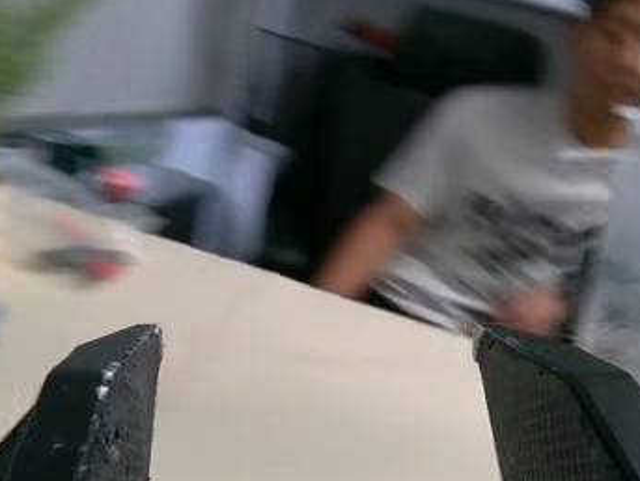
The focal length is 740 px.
Judging from the image, how far is the spot at pixel (x=58, y=252) from the seated person at (x=493, y=200), in centimeters? Format: JSON
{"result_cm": 78}
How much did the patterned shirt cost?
The photo can't tell us what the shirt cost.
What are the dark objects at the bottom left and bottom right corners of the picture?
They are the two jaws of the gripper.
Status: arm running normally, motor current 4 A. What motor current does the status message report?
The status message reports a motor current of 4 A.
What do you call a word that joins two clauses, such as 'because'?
A conjunction.
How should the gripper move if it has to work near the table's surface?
Slowly, without hitting the tabletop.
